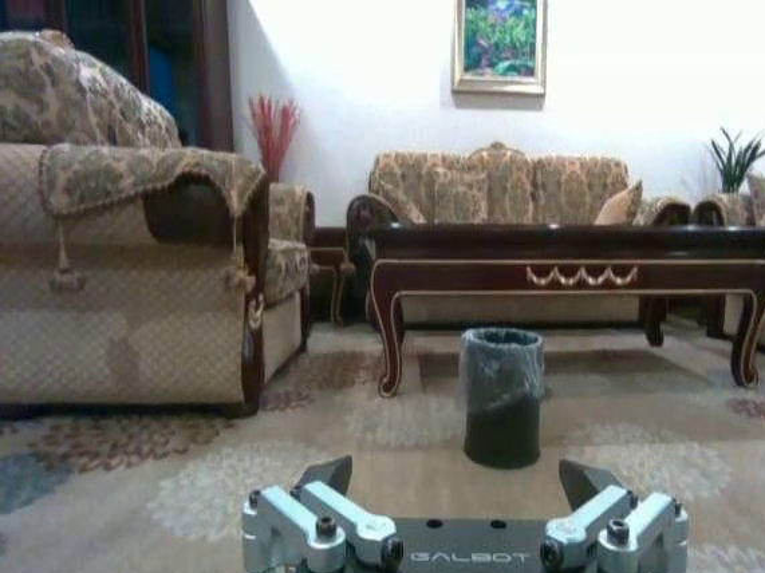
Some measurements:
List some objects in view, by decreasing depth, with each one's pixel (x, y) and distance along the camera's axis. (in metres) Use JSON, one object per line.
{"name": "framed painting", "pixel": [500, 46], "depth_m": 3.497}
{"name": "red decorative plant", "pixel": [273, 123], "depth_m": 3.388}
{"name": "beige patterned sofa", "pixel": [495, 184], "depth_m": 3.345}
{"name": "patterned throw pillow", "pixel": [461, 197], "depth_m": 3.168}
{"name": "dark wooden cabinet", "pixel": [176, 51], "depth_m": 3.052}
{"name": "patterned throw pillow", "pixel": [622, 208], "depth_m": 3.020}
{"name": "wooden side table", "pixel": [328, 249], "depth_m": 2.769}
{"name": "patterned throw pillow", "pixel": [405, 210], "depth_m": 2.717}
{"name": "beige patterned sofa", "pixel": [138, 267], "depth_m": 1.408}
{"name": "black trash can", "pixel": [501, 371], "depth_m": 1.156}

